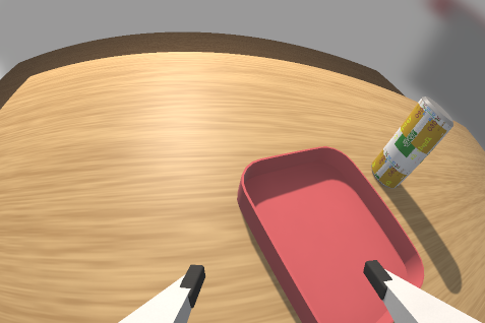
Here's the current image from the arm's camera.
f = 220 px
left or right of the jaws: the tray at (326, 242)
right

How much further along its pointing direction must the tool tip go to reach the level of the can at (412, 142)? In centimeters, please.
14.3 centimeters.

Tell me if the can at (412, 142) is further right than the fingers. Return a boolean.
true

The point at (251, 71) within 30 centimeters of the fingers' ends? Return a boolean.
false

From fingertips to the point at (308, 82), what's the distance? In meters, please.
About 0.434 meters.

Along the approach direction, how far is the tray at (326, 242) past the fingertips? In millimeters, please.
Roughly 100 millimeters.

